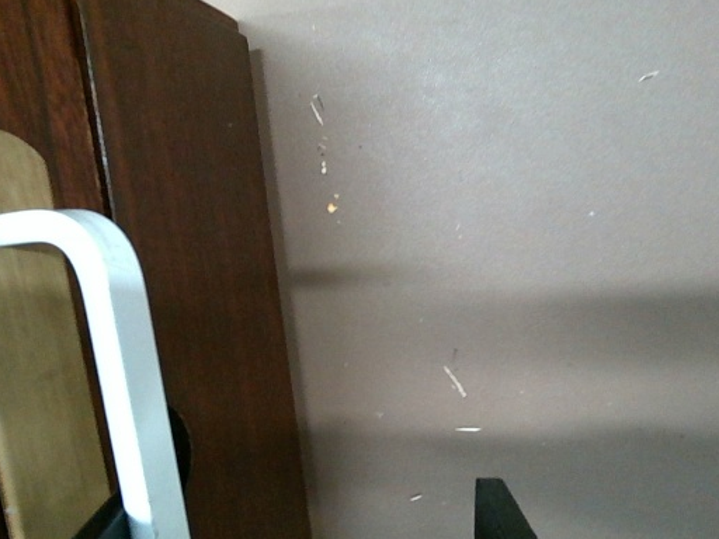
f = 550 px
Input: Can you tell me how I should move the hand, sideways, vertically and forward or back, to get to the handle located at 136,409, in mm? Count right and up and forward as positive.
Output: -39, 37, -34
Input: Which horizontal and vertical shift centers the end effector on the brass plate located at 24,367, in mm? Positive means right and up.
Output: -72, 44
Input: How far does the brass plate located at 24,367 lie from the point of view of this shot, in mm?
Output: 137
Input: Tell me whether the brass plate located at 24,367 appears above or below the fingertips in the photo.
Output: above
